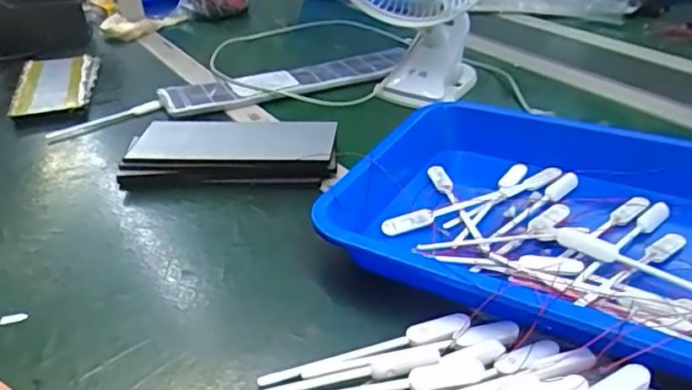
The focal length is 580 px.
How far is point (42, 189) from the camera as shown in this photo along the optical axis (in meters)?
0.58

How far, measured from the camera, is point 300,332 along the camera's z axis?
1.327 feet

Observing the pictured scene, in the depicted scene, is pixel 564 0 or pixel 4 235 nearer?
pixel 4 235

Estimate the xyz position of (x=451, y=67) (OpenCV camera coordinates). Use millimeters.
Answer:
(130, -158, 721)

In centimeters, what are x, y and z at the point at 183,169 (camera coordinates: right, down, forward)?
(-15.7, -2.5, 56.4)

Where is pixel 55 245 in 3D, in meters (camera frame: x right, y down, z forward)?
(-0.248, 0.043, 0.499)

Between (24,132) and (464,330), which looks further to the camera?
(24,132)

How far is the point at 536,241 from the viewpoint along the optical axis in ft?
1.51

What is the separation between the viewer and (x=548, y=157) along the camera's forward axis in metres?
0.55

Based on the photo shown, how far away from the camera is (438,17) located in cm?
64.7

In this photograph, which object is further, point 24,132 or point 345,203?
point 24,132

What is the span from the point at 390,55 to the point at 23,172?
0.50 metres

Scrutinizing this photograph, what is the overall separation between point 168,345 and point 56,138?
1.210 ft

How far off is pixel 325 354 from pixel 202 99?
0.42 m

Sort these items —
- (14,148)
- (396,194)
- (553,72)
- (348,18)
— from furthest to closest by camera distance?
(348,18), (553,72), (14,148), (396,194)

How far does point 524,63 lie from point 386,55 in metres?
0.19

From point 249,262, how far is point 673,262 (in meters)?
0.33

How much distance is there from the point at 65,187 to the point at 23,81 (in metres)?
0.26

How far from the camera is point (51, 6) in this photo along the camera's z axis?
2.893 ft

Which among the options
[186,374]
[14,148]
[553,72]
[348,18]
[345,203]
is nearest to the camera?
[186,374]

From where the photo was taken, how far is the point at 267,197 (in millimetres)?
550

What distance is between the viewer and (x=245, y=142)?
561mm

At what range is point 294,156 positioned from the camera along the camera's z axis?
54.8cm
